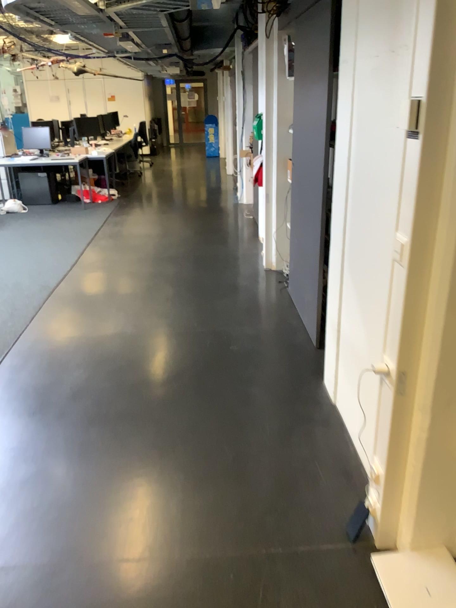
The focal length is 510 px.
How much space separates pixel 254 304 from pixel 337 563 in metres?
2.40

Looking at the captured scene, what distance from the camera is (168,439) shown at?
2.47m

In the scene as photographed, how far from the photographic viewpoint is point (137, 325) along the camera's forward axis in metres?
3.69

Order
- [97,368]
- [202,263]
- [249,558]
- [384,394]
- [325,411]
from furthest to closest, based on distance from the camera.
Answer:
[202,263] → [97,368] → [325,411] → [249,558] → [384,394]

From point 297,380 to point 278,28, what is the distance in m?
2.77

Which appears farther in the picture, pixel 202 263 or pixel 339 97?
pixel 202 263

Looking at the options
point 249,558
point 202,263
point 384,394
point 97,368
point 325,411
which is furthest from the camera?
point 202,263

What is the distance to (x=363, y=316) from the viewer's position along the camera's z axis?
2.16 meters

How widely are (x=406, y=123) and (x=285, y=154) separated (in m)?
2.90

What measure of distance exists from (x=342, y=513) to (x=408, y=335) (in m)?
0.87

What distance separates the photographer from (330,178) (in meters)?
2.79

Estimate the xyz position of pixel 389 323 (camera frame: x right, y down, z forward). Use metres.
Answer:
(0.55, 0.09, 1.73)

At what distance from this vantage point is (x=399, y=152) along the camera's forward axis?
1.65 m

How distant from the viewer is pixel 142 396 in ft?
9.29

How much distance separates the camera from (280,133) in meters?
4.30

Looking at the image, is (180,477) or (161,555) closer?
(161,555)

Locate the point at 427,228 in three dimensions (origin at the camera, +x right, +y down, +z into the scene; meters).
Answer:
(0.55, -0.19, 1.40)

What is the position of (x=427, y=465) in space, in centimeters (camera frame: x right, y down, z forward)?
(64, 54, 163)

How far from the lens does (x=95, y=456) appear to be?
2359 mm

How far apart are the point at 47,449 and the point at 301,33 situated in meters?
2.73

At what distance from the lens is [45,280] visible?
15.2 feet

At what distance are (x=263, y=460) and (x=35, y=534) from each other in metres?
0.98

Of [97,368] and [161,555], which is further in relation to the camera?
[97,368]
